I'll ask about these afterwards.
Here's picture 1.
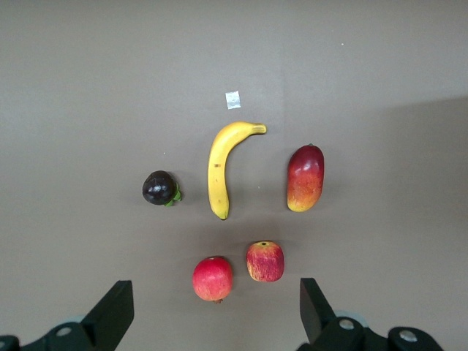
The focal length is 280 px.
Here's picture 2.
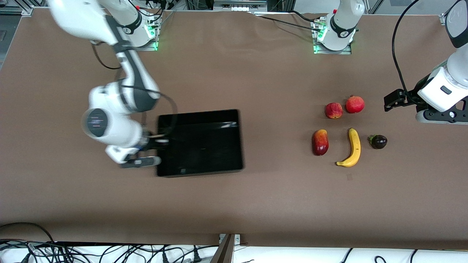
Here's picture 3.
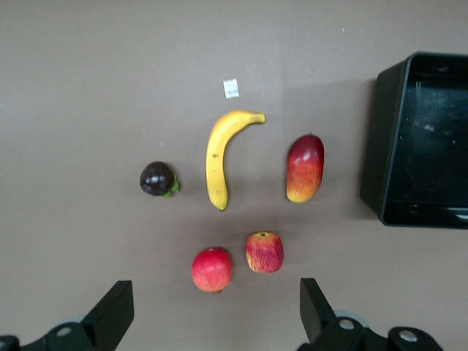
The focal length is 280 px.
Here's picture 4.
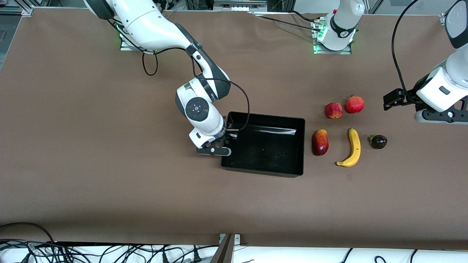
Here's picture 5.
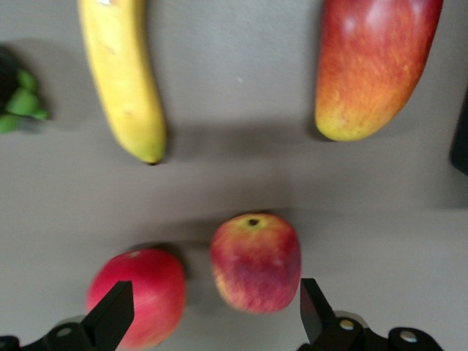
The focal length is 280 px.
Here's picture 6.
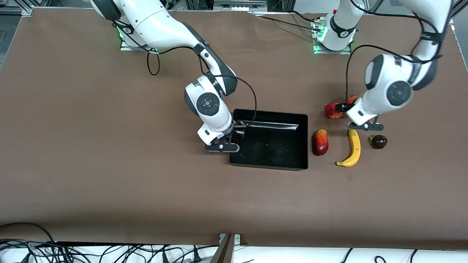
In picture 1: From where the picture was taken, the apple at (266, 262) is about 0.503 m away.
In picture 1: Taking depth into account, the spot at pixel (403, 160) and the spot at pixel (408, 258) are 0.196 m apart.
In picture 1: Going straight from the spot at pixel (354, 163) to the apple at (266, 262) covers 0.243 m.
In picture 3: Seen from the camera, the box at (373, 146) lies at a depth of 0.472 m.
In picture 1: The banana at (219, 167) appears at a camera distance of 0.504 m.
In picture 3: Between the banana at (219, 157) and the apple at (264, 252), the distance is 0.185 m.
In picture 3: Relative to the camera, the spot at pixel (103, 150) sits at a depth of 0.536 m.
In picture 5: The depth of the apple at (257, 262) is 0.196 m.
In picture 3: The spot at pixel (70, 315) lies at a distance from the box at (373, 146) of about 0.702 m.
